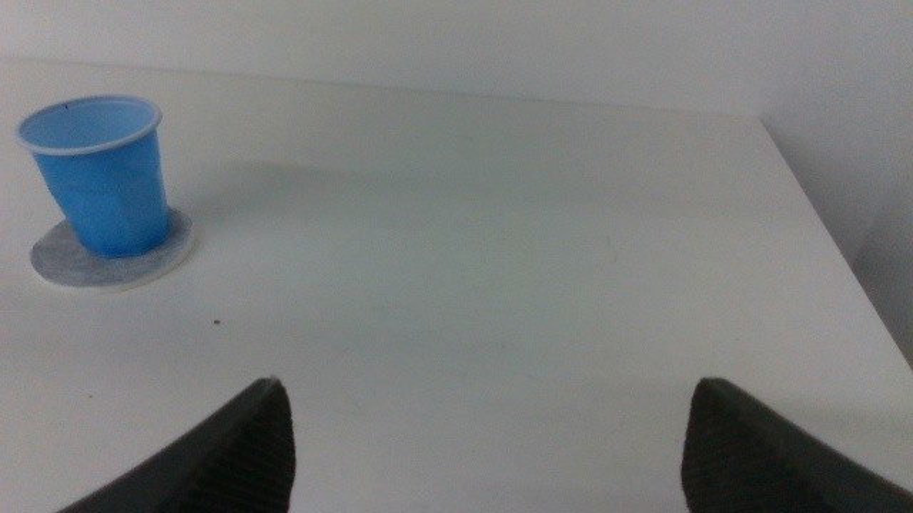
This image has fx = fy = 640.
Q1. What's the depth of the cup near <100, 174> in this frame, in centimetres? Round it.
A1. 34 cm

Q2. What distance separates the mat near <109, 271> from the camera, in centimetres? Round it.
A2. 37 cm

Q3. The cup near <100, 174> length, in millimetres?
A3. 90 mm

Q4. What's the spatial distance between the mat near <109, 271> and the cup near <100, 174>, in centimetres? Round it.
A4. 6 cm

